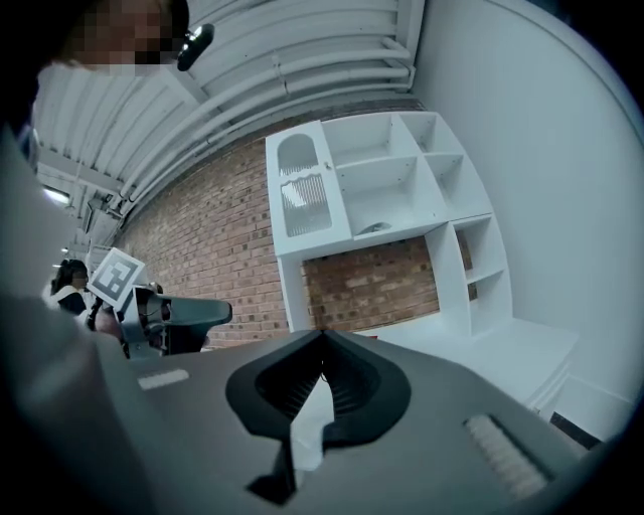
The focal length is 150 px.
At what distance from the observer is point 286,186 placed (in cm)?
59.9

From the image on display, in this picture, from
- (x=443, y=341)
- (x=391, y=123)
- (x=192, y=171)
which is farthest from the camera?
(x=192, y=171)

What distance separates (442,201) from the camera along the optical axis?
1.669ft

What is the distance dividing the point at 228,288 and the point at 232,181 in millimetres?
821

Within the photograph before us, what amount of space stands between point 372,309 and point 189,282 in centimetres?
139.3

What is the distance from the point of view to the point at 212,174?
1090mm

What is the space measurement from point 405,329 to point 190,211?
6.017 ft

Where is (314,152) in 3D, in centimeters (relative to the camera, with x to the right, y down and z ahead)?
(-4.8, -46.8, 61.3)

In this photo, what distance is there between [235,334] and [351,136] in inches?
56.47

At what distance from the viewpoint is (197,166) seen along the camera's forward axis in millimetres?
1160

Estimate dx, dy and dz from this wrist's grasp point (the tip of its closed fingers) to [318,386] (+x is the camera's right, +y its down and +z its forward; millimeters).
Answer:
(-16, 412, 332)

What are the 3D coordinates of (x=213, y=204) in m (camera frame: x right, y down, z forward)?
(-0.897, -0.410, 1.035)

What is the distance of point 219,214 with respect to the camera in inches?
39.79

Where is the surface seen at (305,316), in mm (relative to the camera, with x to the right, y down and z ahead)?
(-94, 293, 696)

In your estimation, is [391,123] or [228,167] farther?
[228,167]

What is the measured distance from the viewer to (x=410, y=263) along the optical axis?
781 mm

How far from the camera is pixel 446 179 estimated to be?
681mm

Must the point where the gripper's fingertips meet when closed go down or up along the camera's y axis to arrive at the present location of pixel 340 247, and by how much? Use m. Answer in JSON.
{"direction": "up", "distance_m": 0.086}

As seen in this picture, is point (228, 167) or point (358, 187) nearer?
point (358, 187)

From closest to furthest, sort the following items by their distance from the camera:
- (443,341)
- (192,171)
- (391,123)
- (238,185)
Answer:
(443,341) < (391,123) < (238,185) < (192,171)

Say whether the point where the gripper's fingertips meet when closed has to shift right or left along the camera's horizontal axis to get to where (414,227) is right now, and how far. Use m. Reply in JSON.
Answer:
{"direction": "right", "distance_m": 0.344}

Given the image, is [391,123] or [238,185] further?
[238,185]

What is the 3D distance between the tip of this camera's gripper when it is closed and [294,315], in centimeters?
52.0

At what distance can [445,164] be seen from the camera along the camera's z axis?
58.4 centimetres

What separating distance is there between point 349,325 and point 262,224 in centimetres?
81.6

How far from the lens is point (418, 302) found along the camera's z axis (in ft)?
2.46

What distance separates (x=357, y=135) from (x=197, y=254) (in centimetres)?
140.7
